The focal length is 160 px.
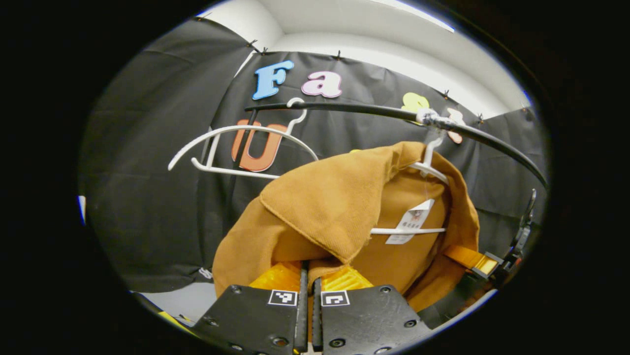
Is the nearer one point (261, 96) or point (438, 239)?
point (438, 239)

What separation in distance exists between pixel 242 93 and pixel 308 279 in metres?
0.993

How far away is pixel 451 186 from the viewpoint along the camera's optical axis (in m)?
0.154

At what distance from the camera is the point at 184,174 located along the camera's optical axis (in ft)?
2.116

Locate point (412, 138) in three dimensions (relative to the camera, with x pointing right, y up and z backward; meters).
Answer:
(0.428, 0.219, -0.609)

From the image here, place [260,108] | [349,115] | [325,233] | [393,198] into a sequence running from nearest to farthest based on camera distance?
[325,233]
[393,198]
[260,108]
[349,115]

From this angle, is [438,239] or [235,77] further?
[235,77]

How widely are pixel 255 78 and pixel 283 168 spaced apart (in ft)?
2.214

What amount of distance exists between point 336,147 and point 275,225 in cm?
59.4

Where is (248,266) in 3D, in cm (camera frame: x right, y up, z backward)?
(-5.5, -7.6, -9.9)

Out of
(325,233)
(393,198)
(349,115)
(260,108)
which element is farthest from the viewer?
(349,115)

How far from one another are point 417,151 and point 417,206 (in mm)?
71

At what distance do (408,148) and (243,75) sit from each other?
1062 mm

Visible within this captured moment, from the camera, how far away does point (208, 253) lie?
778 millimetres

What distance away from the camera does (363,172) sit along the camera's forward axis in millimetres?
111

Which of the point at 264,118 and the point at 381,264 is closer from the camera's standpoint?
the point at 381,264

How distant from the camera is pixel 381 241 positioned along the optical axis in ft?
0.549

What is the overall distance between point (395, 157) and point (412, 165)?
0.032 metres

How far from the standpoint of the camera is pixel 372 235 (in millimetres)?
166

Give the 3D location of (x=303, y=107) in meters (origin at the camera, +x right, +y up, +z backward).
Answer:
(-0.025, 0.141, -0.243)

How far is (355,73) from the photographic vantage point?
631 millimetres

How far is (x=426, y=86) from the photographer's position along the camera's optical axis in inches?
22.39

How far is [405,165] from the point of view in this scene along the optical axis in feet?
0.454
